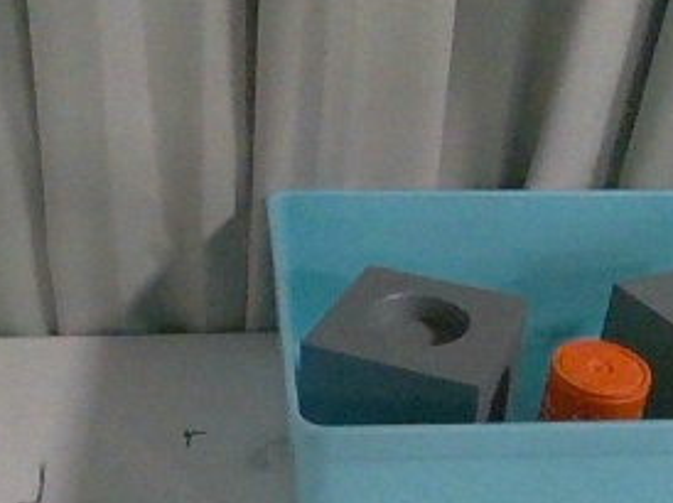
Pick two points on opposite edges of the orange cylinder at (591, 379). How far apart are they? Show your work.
Real size ~ 4.6 cm
Edge pixels: (548, 379), (652, 379)
Size in the image = 652 - 548 = 104 px
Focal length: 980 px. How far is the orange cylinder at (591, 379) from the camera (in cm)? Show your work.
Depth = focal length * real size / size in the image = 980 * 4.6 / 104 = 43.3 cm
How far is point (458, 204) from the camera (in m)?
0.58
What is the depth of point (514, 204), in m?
0.58
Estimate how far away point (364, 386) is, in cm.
45.4
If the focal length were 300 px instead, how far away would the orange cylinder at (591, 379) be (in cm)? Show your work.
Depth = focal length * real size / size in the image = 300 * 4.6 / 104 = 13.3 cm
